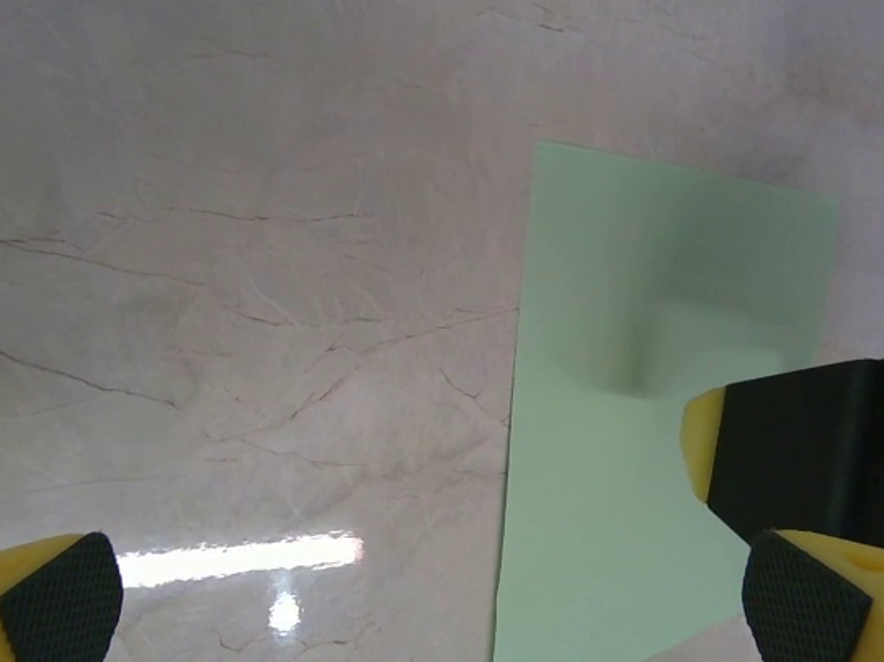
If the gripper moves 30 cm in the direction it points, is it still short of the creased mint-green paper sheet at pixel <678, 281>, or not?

No

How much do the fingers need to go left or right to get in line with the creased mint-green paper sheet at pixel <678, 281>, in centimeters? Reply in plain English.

Lining my fingers up with the creased mint-green paper sheet at pixel <678, 281> takes a sideways move of 9.4 cm right.

